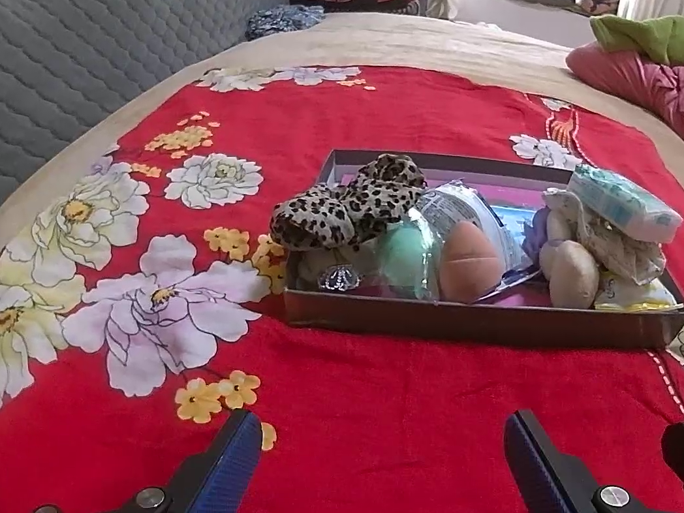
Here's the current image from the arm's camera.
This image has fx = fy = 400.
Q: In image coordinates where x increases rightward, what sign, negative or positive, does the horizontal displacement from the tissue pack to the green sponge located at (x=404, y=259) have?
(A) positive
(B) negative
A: B
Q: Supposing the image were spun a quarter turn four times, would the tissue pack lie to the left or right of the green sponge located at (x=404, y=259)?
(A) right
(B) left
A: A
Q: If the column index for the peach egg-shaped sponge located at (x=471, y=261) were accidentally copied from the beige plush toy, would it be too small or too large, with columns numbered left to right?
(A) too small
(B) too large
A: B
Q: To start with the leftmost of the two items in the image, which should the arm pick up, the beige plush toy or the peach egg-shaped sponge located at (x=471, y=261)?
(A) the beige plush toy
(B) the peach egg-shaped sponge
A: B
